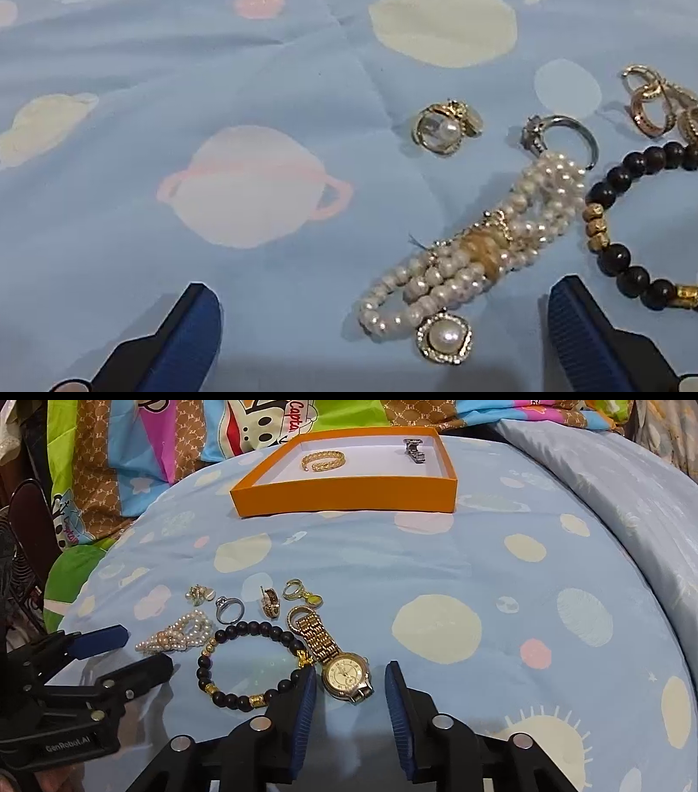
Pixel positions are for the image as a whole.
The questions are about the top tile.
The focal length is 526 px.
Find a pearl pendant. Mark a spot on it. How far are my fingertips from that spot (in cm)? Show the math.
Where the fingertips would meet: at (379, 280), depth ≈ 13.1 cm
Pearl pendant: at (446, 336), depth ≈ 11.8 cm
Ahead = object depth - fingertip depth = 11.8 - 13.1 = -1.3 cm
Right of the fingertips ≈ 1.6 cm
Down from the fingertips ≈ 1.1 cm
Total distance = √(ahead² + right² + down²) = √((-1.3)² + 1.6² + 1.1²) = 2.3 cm
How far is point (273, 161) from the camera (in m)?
0.146
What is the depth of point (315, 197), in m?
0.140
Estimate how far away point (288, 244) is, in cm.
13.1
